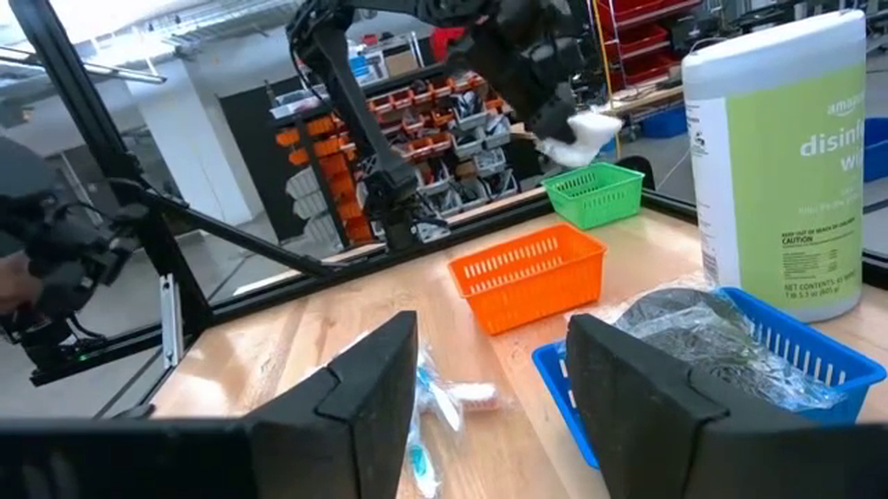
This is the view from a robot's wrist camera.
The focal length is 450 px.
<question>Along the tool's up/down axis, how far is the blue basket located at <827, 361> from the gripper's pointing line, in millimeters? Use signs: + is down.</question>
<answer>84</answer>
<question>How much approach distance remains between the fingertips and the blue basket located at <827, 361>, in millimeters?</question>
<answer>110</answer>
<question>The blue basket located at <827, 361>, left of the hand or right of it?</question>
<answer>right</answer>
